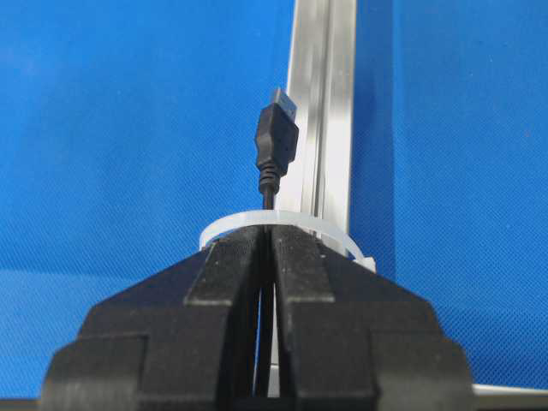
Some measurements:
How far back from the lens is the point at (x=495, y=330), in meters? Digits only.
0.223
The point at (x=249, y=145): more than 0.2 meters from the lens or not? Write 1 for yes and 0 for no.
1
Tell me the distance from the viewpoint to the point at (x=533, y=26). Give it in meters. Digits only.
0.297
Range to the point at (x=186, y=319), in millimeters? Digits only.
78
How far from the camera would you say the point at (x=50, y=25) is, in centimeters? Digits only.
30.6
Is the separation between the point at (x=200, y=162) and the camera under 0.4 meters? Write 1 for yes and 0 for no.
1
